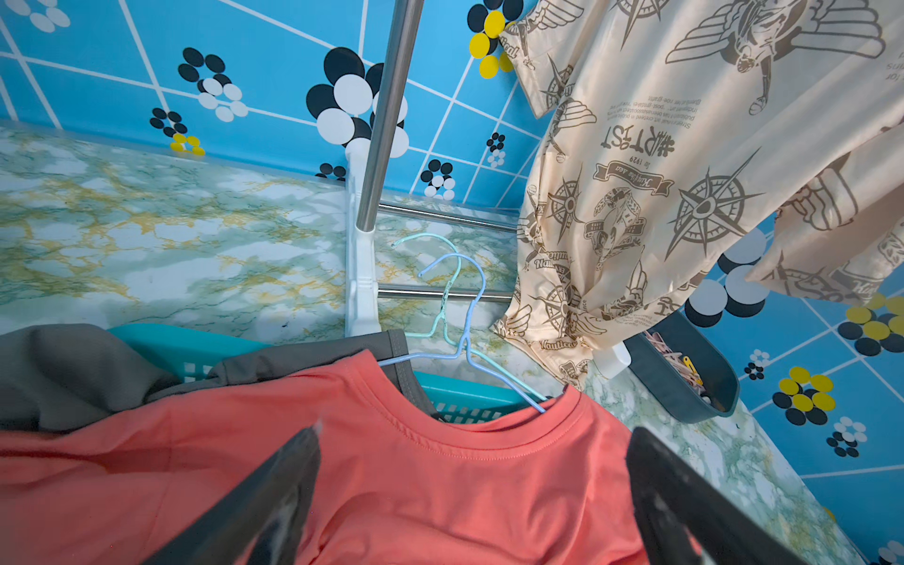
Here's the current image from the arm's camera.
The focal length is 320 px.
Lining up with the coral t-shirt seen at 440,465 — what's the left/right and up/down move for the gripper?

Left: 1.9 centimetres / down: 13.8 centimetres.

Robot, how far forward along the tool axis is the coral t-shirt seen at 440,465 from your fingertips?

About 8.2 centimetres.

